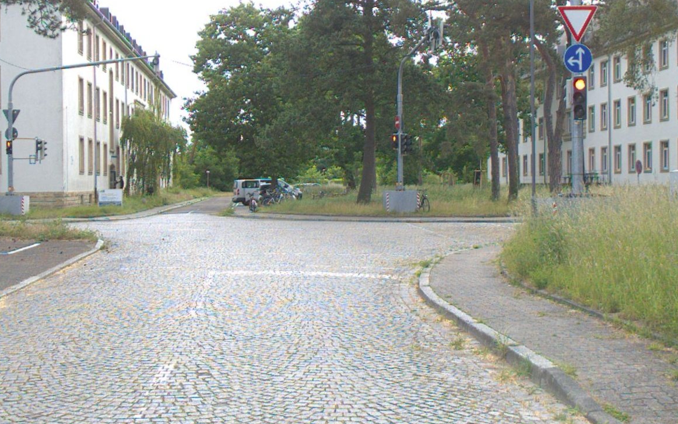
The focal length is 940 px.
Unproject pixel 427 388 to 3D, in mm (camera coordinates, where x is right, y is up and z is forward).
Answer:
(675, -1283, 7297)

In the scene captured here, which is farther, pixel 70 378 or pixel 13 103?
pixel 13 103

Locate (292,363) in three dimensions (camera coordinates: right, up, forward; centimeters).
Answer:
(-40, -125, 819)

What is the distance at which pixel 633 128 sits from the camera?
74.1 metres

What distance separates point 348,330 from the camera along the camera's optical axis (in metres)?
9.97

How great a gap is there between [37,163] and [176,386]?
46833 mm

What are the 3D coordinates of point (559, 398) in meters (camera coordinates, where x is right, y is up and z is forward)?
(1.65, -1.33, 7.20)

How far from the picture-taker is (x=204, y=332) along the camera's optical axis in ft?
32.1

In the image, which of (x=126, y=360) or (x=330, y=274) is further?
(x=330, y=274)

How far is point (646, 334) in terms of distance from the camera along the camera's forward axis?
894cm

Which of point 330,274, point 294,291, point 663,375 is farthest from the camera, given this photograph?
point 330,274

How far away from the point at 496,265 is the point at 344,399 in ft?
34.6

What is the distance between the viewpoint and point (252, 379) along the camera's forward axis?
7528 mm

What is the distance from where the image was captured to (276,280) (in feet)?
49.0

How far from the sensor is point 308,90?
4710cm

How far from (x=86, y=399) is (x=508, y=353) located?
3812 millimetres

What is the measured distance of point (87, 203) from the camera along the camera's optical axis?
58423 mm

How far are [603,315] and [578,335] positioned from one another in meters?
1.08

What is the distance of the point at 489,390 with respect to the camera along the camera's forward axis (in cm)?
735

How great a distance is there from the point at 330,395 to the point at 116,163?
66199 millimetres

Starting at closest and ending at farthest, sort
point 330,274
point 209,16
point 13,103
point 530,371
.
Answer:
point 530,371
point 330,274
point 13,103
point 209,16

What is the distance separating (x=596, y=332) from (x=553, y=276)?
3148mm

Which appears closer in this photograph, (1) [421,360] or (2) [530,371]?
(2) [530,371]
